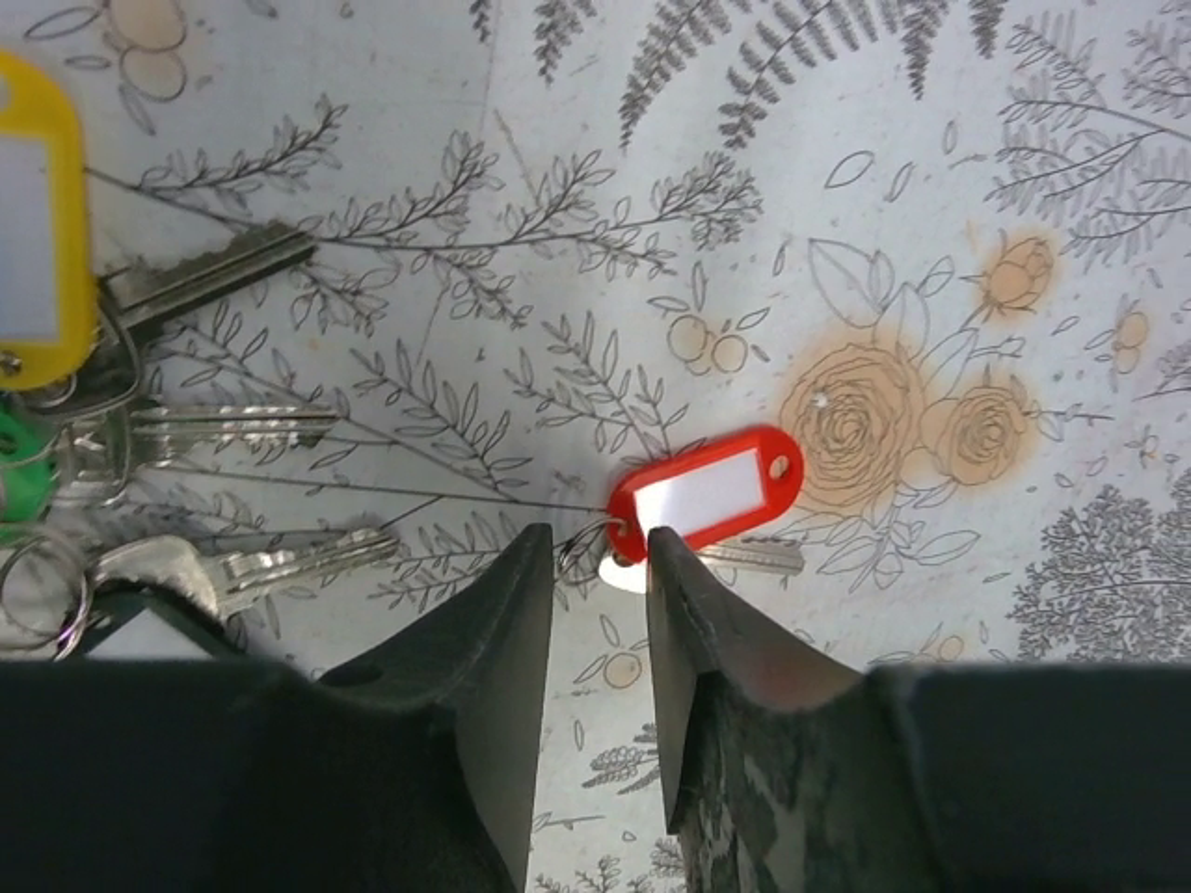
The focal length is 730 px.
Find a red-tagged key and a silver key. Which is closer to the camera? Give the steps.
Red-tagged key: at (737, 482), depth ≈ 16.1 cm
Silver key: at (220, 585), depth ≈ 13.3 cm
Comparison: 13.3 < 16.1
Answer: silver key
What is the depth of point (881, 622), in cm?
19.0
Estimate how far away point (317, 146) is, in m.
0.120
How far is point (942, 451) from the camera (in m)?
0.181
